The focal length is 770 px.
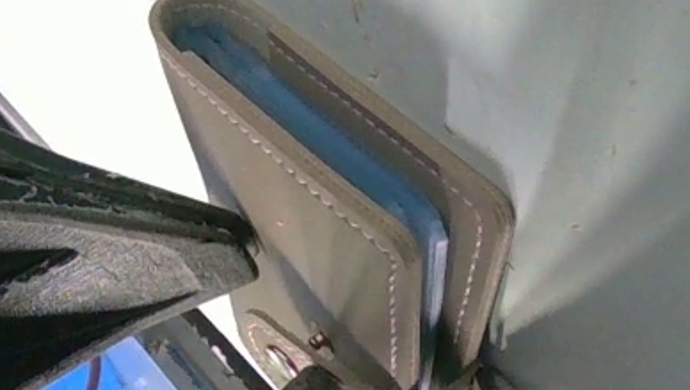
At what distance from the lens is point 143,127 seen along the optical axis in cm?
24.2

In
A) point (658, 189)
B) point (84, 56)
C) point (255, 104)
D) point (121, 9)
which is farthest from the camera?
point (84, 56)

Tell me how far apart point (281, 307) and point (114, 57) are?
0.102 m

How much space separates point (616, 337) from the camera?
0.349 ft

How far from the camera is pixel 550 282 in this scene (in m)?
0.113

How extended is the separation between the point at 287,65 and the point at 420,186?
1.36 inches

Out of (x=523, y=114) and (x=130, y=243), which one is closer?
(x=523, y=114)

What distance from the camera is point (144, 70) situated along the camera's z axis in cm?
21.5

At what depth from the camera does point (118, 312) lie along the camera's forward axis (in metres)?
0.165

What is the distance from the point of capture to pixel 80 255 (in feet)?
0.502

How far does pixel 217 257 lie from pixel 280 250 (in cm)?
1.5

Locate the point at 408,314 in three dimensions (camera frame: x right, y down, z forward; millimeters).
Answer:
(10, 19, 122)

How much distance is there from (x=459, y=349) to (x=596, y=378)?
0.082ft

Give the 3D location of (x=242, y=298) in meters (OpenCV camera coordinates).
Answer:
(-0.024, 0.025, 0.186)

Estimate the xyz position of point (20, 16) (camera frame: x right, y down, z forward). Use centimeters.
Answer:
(-11.7, -6.3, 29.6)

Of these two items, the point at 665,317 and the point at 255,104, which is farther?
the point at 255,104

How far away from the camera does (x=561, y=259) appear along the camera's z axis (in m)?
0.108

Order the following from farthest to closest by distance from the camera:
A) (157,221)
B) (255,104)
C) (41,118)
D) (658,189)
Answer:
(41,118), (157,221), (255,104), (658,189)

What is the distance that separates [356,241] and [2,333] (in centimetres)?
8.9

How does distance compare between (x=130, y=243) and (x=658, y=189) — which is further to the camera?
(x=130, y=243)

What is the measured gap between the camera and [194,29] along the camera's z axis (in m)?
0.149

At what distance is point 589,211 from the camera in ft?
0.325
